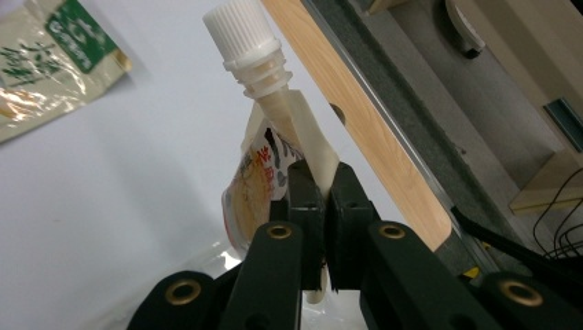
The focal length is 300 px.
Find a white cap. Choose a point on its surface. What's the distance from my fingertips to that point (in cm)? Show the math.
Where the fingertips would meet: at (314, 182), depth ≈ 11.2 cm
White cap: at (235, 22), depth ≈ 8.8 cm
Forward = object depth − fingertip depth = 8.8 − 11.2 = -2.4 cm
Right of the fingertips ≈ -2.5 cm
Down from the fingertips ≈ -4.9 cm
Straight-line distance = √(forward² + right² + down²) = √((-2.4)² + (-2.5)² + (-4.9)²) = 6.0 cm
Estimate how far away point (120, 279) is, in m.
0.28
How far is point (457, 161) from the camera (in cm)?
135.2
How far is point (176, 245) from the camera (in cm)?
30.9
